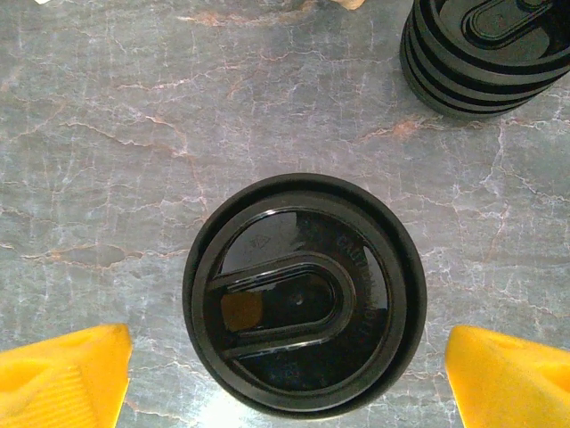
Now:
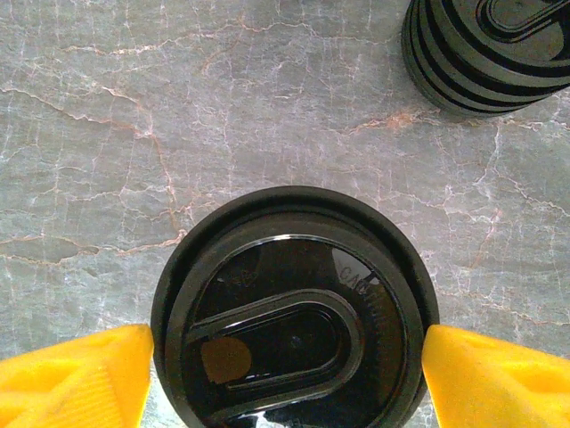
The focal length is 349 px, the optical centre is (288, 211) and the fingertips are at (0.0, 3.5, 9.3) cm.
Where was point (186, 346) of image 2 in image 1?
[209, 292]
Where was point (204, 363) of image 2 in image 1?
[222, 312]
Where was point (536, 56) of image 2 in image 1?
[522, 57]
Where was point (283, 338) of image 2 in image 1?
[288, 295]
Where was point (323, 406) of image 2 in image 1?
[318, 353]
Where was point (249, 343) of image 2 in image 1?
[260, 298]
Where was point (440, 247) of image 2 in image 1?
[452, 243]
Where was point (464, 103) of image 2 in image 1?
[460, 107]
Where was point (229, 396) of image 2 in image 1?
[241, 340]
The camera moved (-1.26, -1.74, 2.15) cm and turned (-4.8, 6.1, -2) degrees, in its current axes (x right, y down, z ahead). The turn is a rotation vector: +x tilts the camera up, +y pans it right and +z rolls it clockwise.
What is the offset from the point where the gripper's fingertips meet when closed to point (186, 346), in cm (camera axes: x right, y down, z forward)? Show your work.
In image 1: (209, 292)
Lens distortion: small
Without the rotation = (209, 292) rotated by (4.8, -6.1, 2) degrees = (168, 260)
Shift in y = 260 - 346 = -86 px
Pixels from centre = 260 - 211 = 49 px
Depth = (focal length · move down - pixels from centre · move ahead) / shift = (349 · (-1.74) - 49 · 2.15) / (-86) = (-607.26 - 105.35) / (-86) = -712.61 / (-86) = 8.3 cm
Right of the camera = (x - centre x) · depth / focal length = (186 - 288) · 8.3 / 349 = -2.4 cm
Down from the camera = (y - centre y) · depth / focal length = (346 - 211) · 8.3 / 349 = 3.2 cm
Offset = (right, down, depth) - fingertips = (-2.4, 3.2, 8.3) - (0.0, 3.5, 9.3) = (-2.4, -0.3, -1.0) cm
Between the fingers? maybe
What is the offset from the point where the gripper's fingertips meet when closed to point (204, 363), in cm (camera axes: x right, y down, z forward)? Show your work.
In image 1: (222, 312)
Lens distortion: small
Without the rotation = (222, 312) rotated by (4.8, -6.1, 2) degrees = (181, 280)
Shift in y = 280 - 363 = -83 px
Pixels from centre = 280 - 211 = 69 px
Depth = (focal length · move down - pixels from centre · move ahead) / shift = (349 · (-1.74) - 69 · 2.15) / (-83) = (-607.26 - 148.35) / (-83) = -755.61 / (-83) = 9.1 cm
Right of the camera = (x - centre x) · depth / focal length = (204 - 288) · 9.1 / 349 = -2.2 cm
Down from the camera = (y - centre y) · depth / focal length = (363 - 211) · 9.1 / 349 = 4.0 cm
Offset = (right, down, depth) - fingertips = (-2.2, 4.0, 9.1) - (0.0, 3.5, 9.3) = (-2.2, 0.5, -0.2) cm
Between the fingers? maybe
